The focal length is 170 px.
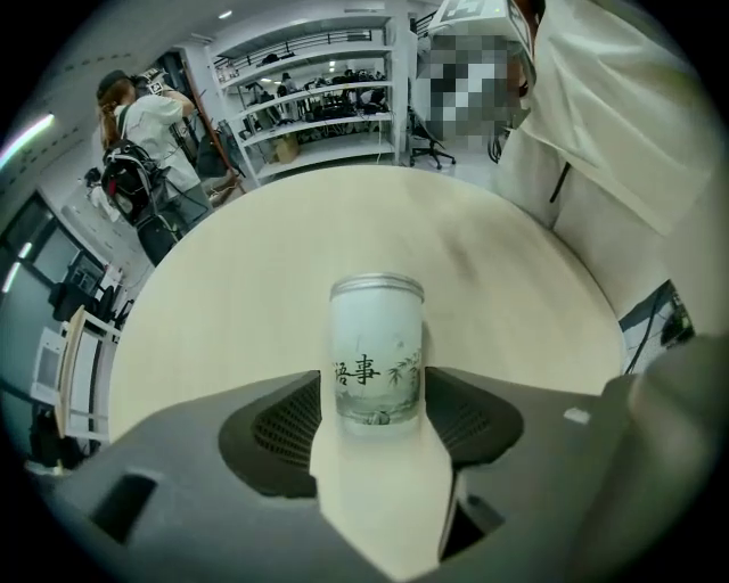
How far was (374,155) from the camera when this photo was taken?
2.086 meters

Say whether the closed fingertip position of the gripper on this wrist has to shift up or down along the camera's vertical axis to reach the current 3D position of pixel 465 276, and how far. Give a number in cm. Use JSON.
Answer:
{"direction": "up", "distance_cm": 6.9}

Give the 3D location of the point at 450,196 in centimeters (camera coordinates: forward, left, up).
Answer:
(27.7, -14.6, 17.1)

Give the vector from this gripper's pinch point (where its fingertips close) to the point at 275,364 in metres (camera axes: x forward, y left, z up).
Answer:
(0.038, 0.102, -0.021)

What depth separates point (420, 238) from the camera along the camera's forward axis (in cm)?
22.3

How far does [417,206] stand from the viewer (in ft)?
0.860

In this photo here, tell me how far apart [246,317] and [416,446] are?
0.711ft

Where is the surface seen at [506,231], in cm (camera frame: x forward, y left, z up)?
(22.6, -21.6, 9.2)

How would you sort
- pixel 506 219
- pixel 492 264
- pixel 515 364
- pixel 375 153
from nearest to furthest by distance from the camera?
pixel 515 364 < pixel 492 264 < pixel 506 219 < pixel 375 153

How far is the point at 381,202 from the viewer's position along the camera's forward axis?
0.272m

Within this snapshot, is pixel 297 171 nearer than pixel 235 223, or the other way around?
pixel 235 223

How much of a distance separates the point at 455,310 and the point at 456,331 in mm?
23

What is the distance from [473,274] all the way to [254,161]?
10.903 feet

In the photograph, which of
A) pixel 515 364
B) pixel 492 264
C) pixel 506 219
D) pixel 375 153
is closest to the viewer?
pixel 515 364

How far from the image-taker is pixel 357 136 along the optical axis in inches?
79.86

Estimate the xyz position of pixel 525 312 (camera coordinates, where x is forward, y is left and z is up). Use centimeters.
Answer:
(15.8, -17.9, -2.7)

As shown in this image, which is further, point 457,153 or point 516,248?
point 457,153

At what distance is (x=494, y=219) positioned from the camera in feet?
0.792

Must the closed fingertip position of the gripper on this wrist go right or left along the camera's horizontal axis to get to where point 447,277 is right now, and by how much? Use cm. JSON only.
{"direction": "right", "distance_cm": 8.0}

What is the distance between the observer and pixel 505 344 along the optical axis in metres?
0.144

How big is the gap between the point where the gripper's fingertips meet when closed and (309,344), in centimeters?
8.3

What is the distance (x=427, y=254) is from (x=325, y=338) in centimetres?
15.5

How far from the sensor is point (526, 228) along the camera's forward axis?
23.2 centimetres

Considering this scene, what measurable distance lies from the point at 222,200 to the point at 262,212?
2711 millimetres

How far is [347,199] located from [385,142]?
253.4 cm

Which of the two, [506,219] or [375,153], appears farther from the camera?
[375,153]

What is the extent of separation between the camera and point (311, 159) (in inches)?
72.28
